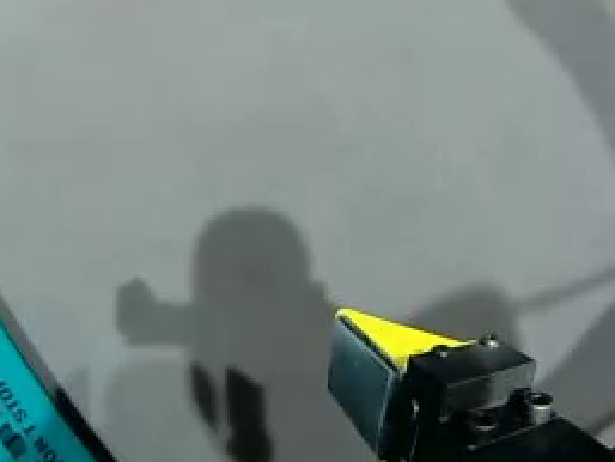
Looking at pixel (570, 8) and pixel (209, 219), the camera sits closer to pixel (209, 219).
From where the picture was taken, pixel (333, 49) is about 34.8 cm away.
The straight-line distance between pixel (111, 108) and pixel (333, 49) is 16.4 cm.
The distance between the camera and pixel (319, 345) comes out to 32.6 cm.
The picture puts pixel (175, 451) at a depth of 30.1 cm.
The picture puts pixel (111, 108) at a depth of 31.3 cm.
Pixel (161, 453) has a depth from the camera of 29.9 cm.
